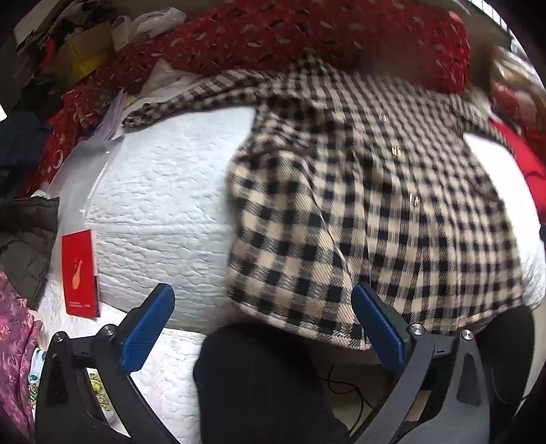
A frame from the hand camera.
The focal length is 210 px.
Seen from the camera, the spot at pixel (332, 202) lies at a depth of 25.5 centimeters.
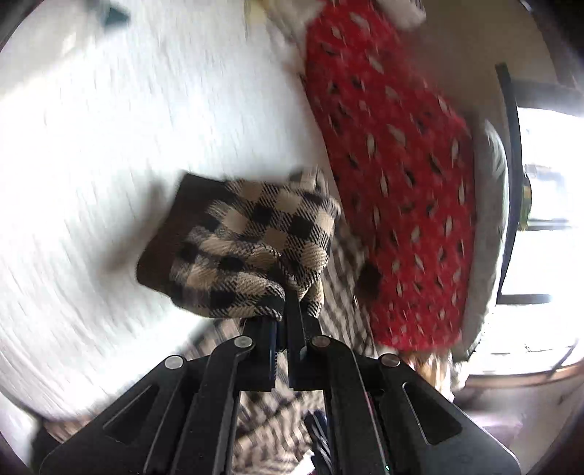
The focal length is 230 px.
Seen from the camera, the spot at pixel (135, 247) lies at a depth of 13.5 centimeters.
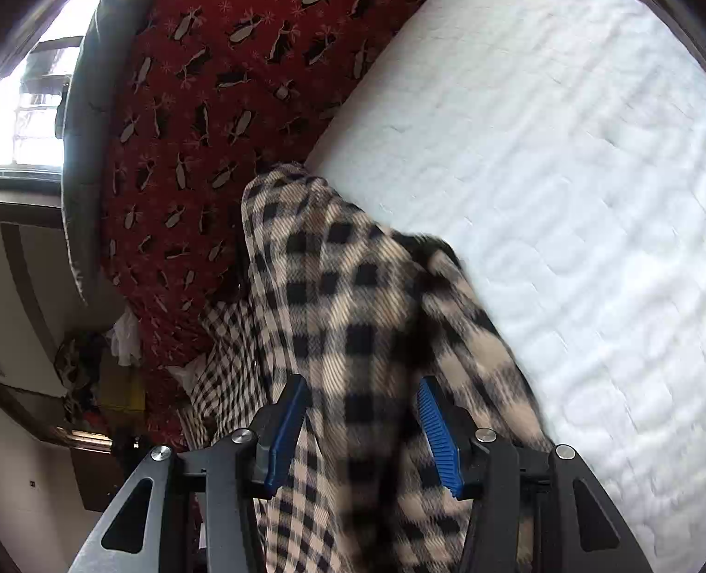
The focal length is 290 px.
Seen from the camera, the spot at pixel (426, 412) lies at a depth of 9.1 centimeters.
